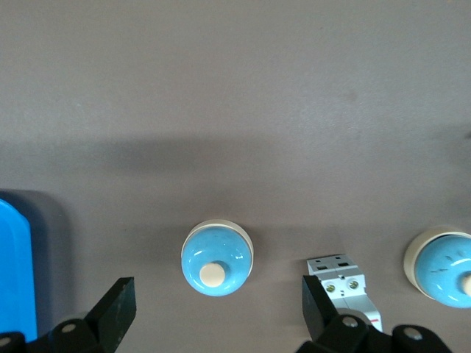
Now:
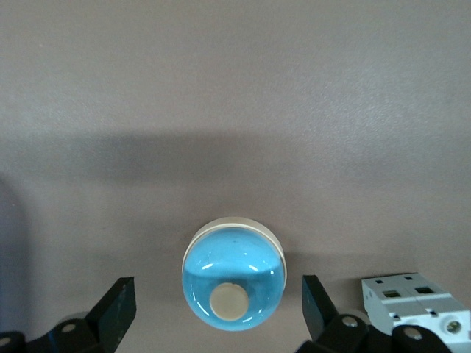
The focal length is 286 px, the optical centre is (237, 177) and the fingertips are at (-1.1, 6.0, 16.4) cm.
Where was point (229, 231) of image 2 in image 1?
[212, 229]
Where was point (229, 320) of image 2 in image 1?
[213, 287]
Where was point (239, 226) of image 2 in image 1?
[219, 226]
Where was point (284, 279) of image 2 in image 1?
[251, 261]
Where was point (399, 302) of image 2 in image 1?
[325, 272]
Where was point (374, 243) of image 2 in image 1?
[314, 234]
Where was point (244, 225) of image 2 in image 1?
[223, 225]
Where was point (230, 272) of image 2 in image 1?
[213, 256]
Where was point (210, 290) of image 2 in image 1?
[199, 267]
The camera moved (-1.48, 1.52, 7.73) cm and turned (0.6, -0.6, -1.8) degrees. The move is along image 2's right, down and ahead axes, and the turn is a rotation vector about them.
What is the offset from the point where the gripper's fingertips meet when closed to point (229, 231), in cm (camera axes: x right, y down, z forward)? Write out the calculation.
Same point in image 1: (212, 229)
Lens distortion: small, but there's too little parallax to triangulate reliably
Depth by eye ≈ 16.2 cm
Right of the camera = (x - centre x) · depth / focal length = (229 - 237) · 16.2 / 286 = -0.5 cm
Down from the camera = (y - centre y) · depth / focal length = (231 - 177) · 16.2 / 286 = 3.1 cm
From the fingertips = (right, down, depth) - fingertips = (-0.5, 3.1, 16.2) - (-1.1, 6.0, 16.4) = (0.6, -2.9, -0.2) cm
Between the fingers? no
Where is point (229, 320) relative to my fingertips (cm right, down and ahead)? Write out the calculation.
Same point in image 1: (213, 287)
Lens distortion: small
With the camera's turn undone = (213, 287) rotated by (-0.6, 0.6, 1.8) degrees = (212, 290)
Shift in y = 290 - 320 = -30 px
Pixels from centre = 290 - 177 = 113 px
Depth = (focal length · move down - pixels from centre · move ahead) / shift = (286 · 1.52 - 113 · 7.73) / (-30) = (434.72 - 873.49) / (-30) = -438.77 / (-30) = 14.6 cm
Right of the camera = (x - centre x) · depth / focal length = (229 - 237) · 14.6 / 286 = -0.4 cm
Down from the camera = (y - centre y) · depth / focal length = (320 - 177) · 14.6 / 286 = 7.3 cm
From the fingertips = (right, down, depth) - fingertips = (-0.4, 7.3, 14.6) - (-1.1, 6.0, 16.4) = (0.7, 1.3, -1.8) cm
Between the fingers? maybe
